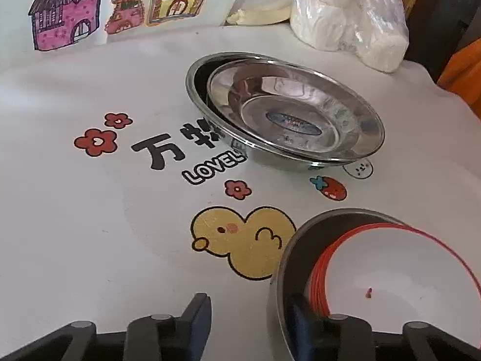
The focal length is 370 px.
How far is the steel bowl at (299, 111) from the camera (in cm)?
31.0
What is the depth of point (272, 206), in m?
0.251
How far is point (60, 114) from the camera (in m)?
0.247
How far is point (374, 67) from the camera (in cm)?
52.2
